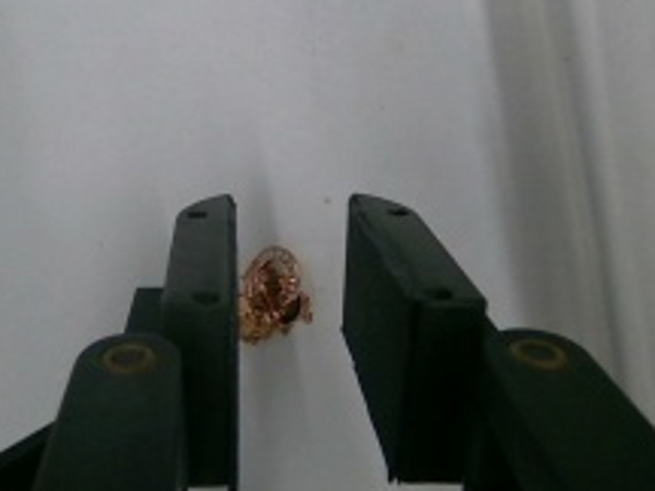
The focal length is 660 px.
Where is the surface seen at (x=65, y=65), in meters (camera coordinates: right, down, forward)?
(-0.053, -0.037, 0.127)

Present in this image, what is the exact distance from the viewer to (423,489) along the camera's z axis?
0.457 ft

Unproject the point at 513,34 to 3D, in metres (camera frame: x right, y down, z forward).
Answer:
(0.038, -0.043, 0.139)

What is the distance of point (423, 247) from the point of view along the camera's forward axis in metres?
0.088

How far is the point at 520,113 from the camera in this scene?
140mm

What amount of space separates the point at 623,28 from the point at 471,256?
5.6 cm

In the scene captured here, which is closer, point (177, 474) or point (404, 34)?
point (177, 474)

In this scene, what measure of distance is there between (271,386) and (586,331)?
0.212 feet

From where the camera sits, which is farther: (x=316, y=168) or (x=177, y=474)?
(x=316, y=168)

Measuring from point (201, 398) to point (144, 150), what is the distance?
0.071 m

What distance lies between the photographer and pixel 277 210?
133 millimetres

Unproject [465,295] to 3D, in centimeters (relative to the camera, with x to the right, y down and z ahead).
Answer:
(1.5, 0.5, 7.8)

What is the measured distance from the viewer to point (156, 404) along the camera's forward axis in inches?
2.41

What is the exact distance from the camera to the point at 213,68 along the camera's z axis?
13.1 centimetres

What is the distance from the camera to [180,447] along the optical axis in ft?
0.200

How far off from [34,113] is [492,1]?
3.81 inches

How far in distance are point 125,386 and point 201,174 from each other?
0.074 meters

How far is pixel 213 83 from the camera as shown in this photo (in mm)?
131

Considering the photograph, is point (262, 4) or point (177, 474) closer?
point (177, 474)

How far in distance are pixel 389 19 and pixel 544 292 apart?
64 mm

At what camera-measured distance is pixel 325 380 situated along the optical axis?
13.6 cm
